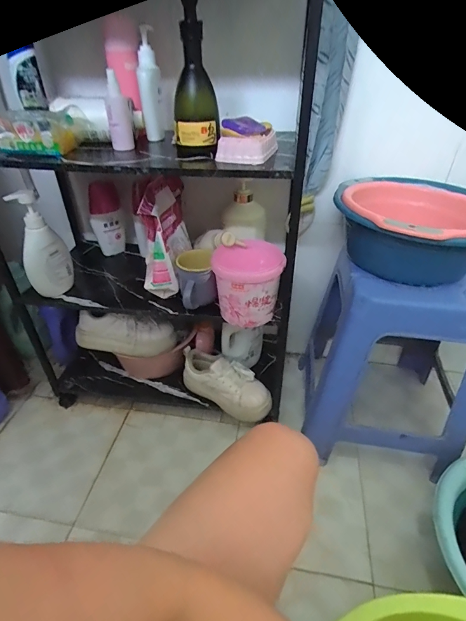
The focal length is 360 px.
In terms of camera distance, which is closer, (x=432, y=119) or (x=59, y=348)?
(x=432, y=119)

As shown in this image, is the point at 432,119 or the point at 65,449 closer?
the point at 432,119

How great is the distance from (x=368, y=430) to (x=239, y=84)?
0.748 meters

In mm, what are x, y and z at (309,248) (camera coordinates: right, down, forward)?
(201, -163, 937)

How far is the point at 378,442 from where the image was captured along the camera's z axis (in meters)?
0.785

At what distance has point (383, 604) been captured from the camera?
496 mm

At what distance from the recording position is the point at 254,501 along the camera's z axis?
40.2 centimetres

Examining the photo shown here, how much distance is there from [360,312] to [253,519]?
0.394 metres

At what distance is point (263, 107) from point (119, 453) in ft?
2.761

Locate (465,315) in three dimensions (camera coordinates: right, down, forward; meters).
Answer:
(0.395, 0.008, 0.606)

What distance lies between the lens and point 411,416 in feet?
3.127

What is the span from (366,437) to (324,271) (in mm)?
440

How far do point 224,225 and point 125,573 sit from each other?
0.746m

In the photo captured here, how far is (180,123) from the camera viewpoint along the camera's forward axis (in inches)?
24.06

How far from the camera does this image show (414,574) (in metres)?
0.676

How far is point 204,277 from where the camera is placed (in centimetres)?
70.1

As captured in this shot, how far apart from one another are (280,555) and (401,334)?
42.9 cm

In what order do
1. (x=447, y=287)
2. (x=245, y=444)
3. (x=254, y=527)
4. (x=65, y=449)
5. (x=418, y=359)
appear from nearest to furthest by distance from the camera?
1. (x=254, y=527)
2. (x=245, y=444)
3. (x=447, y=287)
4. (x=65, y=449)
5. (x=418, y=359)

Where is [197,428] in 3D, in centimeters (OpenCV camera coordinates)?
(-9.1, 30.4, 91.8)

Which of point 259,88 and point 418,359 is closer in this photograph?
point 259,88

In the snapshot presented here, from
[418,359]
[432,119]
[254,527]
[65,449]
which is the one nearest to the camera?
[254,527]

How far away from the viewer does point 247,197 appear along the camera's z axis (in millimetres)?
819

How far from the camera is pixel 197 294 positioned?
2.385 ft
